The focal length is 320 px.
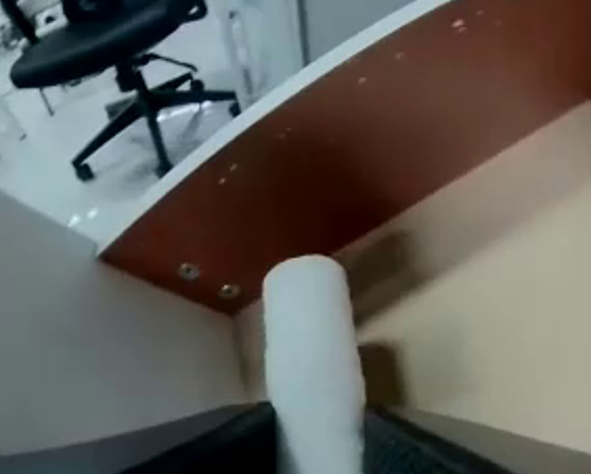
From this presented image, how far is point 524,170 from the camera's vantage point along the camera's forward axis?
142mm

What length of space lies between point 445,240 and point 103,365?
16.8cm

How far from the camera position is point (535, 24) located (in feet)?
0.322

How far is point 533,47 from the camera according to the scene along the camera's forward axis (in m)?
0.106

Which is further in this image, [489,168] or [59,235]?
[489,168]

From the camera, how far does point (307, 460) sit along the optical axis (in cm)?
9.3

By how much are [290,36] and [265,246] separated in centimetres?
41.5

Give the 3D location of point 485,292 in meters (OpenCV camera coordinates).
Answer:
(0.088, 0.026, 0.131)

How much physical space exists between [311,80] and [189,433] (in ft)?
0.381

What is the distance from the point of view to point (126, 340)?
13.3cm

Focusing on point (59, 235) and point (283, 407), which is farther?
point (59, 235)

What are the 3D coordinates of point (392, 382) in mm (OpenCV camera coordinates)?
(45, 68, 135)

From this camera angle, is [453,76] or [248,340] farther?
[248,340]

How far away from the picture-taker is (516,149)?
0.148m

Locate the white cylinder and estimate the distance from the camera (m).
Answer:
(309, 361), 0.105 m

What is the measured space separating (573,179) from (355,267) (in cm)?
12.6

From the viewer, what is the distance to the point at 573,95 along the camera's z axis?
0.129m

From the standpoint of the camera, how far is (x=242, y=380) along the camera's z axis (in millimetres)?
178
